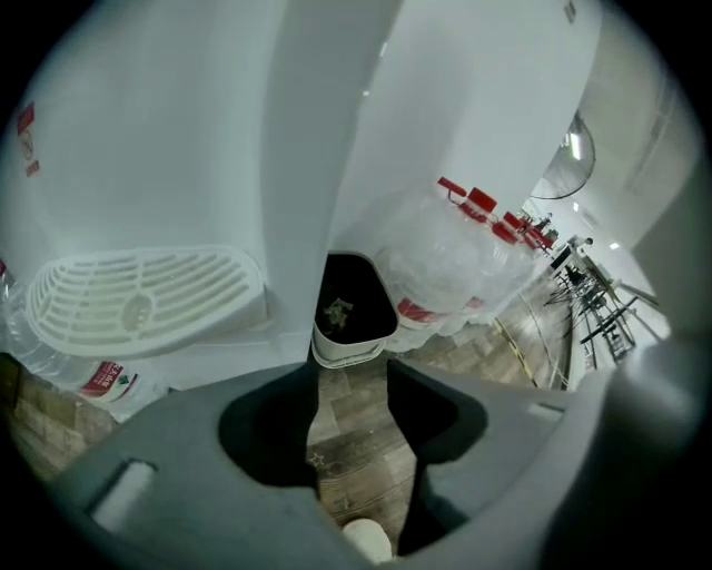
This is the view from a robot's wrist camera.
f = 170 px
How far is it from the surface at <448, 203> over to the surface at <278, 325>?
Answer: Looks like 0.394 m.
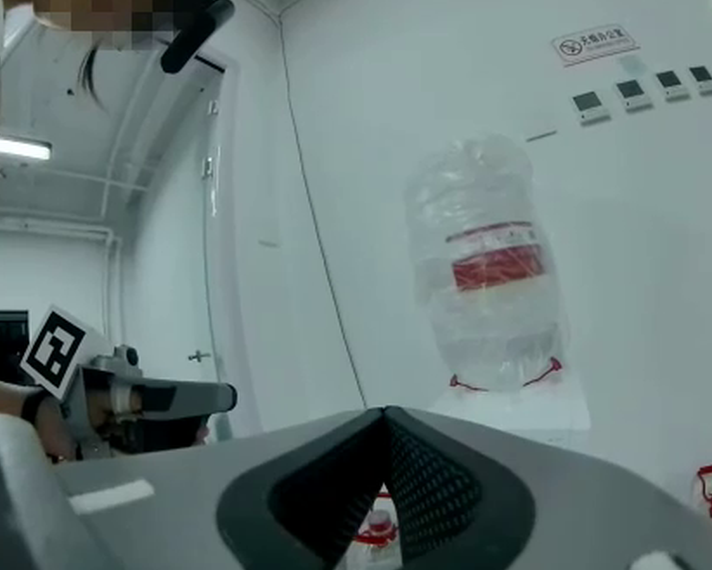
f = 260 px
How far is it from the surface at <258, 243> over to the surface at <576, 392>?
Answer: Looks like 1.082 m.
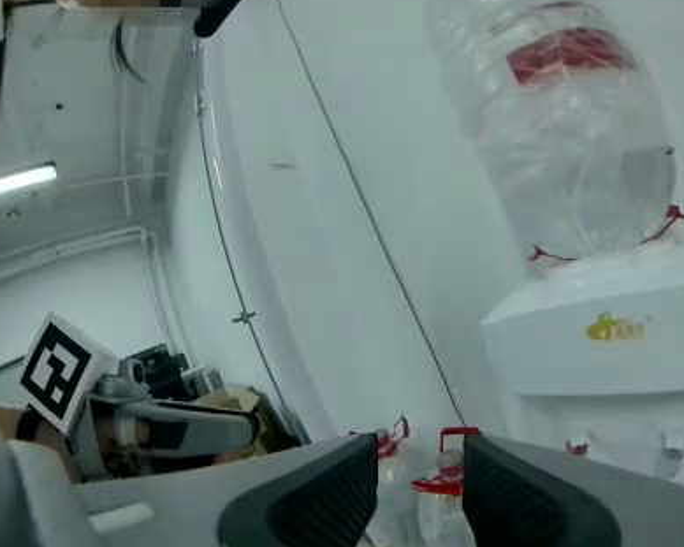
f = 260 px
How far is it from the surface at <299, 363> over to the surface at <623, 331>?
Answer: Looks like 0.785 m.
